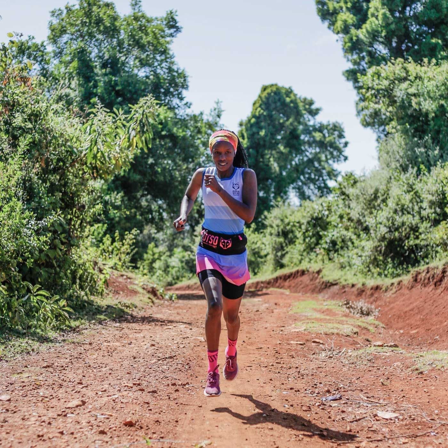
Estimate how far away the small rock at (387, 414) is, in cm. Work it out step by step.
Opposite edges: (376, 413), (399, 416)
Real size ≈ 17.7 cm
Size in pixels = √((399 - 376)² + (416 - 413)²) = 23 px
Focal length ≈ 540 px
Distance from the camera = focal length · real size / size in pixels = 540 · 17.7 / 23 = 415.6 cm
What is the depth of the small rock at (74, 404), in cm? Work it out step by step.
Opposite edges: (66, 406), (85, 401)
Real size ≈ 15.1 cm
Size in pixels = √((85 - 66)² + (406 - 401)²) = 20 px
Distance from the camera = focal length · real size / size in pixels = 540 · 15.1 / 20 = 407.7 cm
